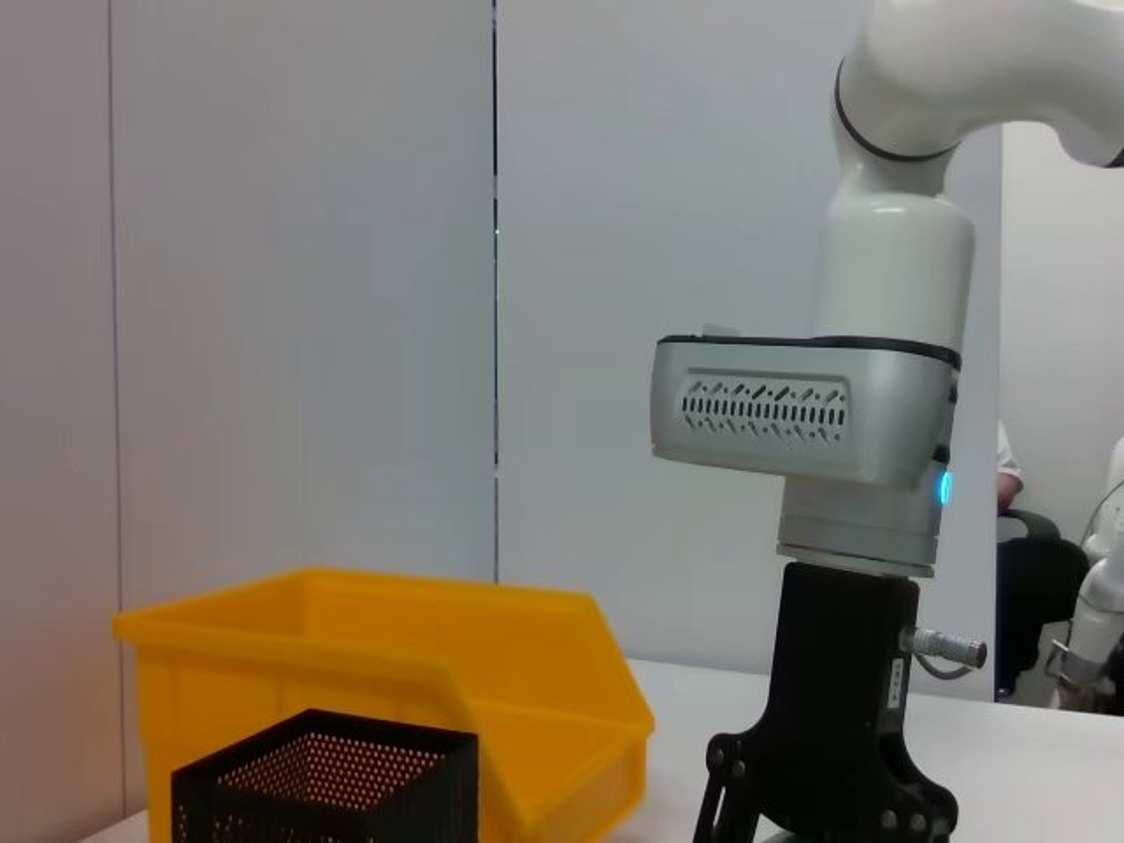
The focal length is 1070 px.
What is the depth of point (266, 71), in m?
0.681
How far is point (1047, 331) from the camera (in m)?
2.266
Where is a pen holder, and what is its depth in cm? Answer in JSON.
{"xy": [325, 782], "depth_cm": 38.8}
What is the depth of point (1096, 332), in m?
2.246
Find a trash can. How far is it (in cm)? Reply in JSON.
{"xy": [385, 685], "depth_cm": 43.6}
